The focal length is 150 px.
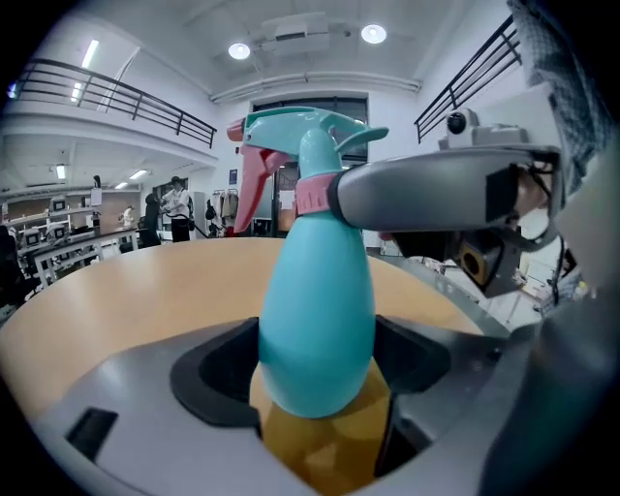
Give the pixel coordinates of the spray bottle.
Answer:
(314, 319)

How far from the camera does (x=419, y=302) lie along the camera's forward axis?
0.205 metres

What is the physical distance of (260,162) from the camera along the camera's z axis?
111 mm

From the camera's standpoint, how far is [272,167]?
11.3 centimetres

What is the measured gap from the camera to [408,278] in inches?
11.94

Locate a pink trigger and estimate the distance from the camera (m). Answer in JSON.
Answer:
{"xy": [253, 184], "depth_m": 0.119}

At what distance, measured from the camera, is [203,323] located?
0.145 m

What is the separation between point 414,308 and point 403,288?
71 millimetres

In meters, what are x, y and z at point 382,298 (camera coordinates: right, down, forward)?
(0.119, 0.088, 0.226)

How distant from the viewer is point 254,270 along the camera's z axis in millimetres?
317

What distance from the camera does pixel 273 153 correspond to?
107 mm

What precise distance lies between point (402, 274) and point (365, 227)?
340 millimetres

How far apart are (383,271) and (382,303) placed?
0.499 feet

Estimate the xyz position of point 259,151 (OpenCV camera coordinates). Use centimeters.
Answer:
(-4.5, -8.2, 10.8)

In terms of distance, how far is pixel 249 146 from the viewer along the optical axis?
0.108m
